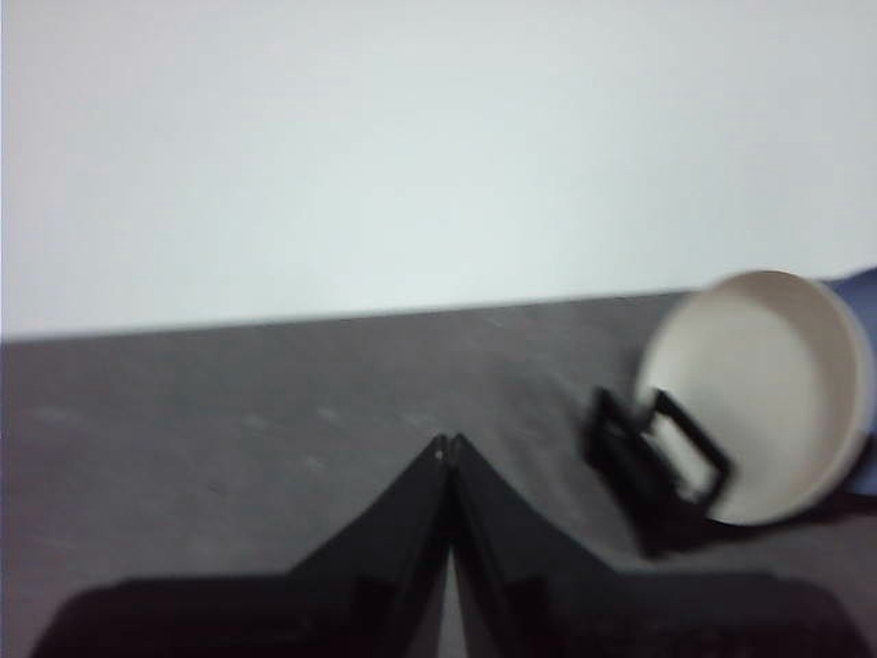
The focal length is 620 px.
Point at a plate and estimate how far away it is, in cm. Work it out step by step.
Position in the image: (759, 355)
Opposite edges: (703, 291), (829, 492)
Size in pixels = sqrt((829 - 703)**2 + (492 - 291)**2) = 237 px
Physical size ~ 18.6 cm
Depth = focal length * physical size / size in pixels = 620 * 18.6 / 237 = 48.7 cm
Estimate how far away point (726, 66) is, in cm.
72.6
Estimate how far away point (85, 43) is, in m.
0.56
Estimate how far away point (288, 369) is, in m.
0.65
